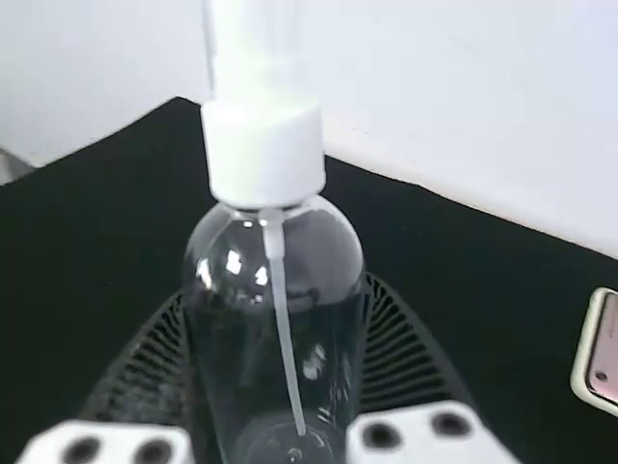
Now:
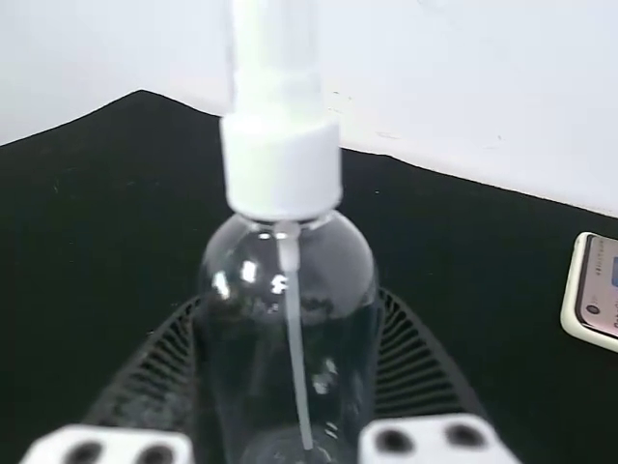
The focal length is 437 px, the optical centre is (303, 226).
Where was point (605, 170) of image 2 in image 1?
out of view
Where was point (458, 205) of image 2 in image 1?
[482, 249]
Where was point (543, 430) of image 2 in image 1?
out of view
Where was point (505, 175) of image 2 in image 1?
[531, 213]
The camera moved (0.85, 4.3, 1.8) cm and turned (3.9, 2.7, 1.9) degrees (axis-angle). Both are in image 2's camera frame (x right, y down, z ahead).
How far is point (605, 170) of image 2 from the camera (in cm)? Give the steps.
Same point in image 1: out of view, so can't triangulate
Depth ≈ 27.5 cm
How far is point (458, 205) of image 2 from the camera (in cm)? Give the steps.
Same point in image 1: (482, 249)
Lens distortion: small
Corrected for the turn = (482, 249) rotated by (-3.9, -2.7, -1.9) degrees = (460, 273)
Parallax in y = 273 − 205 = 68 px
Pixels from centre = 273 − 226 = 47 px
Depth = (focal length × move down − pixels from centre × move ahead) ÷ parallax = (437 × 4.3 − 47 × 1.8) ÷ 68 = (1879.1 − 84.6) ÷ 68 = 1794.5 ÷ 68 = 26.4 cm
